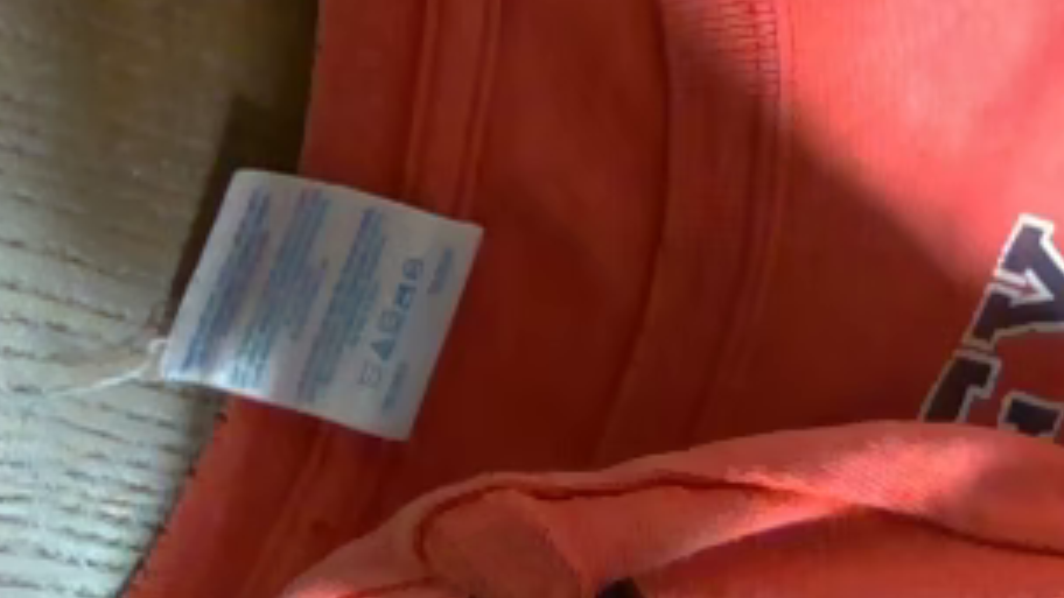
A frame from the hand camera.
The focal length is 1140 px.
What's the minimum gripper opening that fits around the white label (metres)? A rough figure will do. Approximately 0.03 metres.
